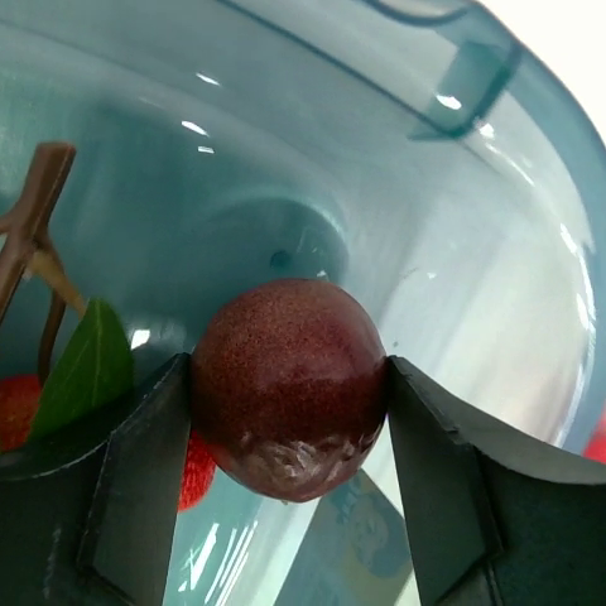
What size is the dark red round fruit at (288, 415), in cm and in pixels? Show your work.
Real size ~ 5.9 cm
Edge pixels: (288, 279), (288, 500)
Size in pixels = 500 - 279 = 221 px
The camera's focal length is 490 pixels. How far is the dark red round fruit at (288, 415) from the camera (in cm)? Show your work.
Depth = focal length * real size / size in pixels = 490 * 5.9 / 221 = 13.1 cm
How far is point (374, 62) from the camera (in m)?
0.151
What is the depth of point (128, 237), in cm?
14.9
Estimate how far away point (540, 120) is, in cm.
18.0
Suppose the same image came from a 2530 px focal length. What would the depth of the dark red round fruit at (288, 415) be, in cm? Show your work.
Depth = focal length * real size / size in pixels = 2530 * 5.9 / 221 = 67.5 cm
